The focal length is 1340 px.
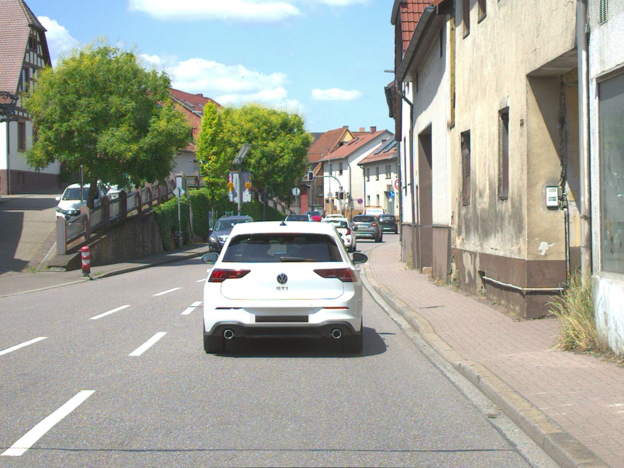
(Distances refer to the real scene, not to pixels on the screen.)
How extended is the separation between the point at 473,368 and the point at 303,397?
2.07 meters

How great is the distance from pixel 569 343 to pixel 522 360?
0.58m

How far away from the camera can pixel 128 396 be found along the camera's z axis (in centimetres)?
1112

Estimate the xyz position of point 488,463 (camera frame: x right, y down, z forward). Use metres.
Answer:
(1.08, 1.40, 8.21)

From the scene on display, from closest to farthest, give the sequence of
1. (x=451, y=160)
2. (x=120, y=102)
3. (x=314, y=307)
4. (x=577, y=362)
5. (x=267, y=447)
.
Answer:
(x=267, y=447) < (x=577, y=362) < (x=314, y=307) < (x=451, y=160) < (x=120, y=102)

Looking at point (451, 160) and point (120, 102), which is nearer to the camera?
point (451, 160)

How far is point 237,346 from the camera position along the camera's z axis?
50.7 ft

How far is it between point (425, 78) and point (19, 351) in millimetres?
21113

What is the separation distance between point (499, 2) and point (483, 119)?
7.50 feet

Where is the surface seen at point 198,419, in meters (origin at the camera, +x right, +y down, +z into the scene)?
(-0.83, 1.35, 9.76)

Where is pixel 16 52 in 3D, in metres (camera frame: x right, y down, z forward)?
(-15.60, -9.56, 70.61)

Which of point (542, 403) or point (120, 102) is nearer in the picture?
point (542, 403)

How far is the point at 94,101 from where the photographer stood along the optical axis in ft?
143

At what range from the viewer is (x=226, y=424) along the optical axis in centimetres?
957

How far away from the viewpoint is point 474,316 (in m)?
17.9

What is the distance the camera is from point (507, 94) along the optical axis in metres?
18.9

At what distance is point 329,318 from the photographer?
1362 cm

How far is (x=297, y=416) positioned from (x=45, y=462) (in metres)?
2.51

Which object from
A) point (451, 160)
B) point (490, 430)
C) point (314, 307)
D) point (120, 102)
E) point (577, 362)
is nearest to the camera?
point (490, 430)

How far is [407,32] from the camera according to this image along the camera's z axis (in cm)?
4070

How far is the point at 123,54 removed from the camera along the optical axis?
148 ft

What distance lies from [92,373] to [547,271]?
21.0ft

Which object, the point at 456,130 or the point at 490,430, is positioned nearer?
the point at 490,430
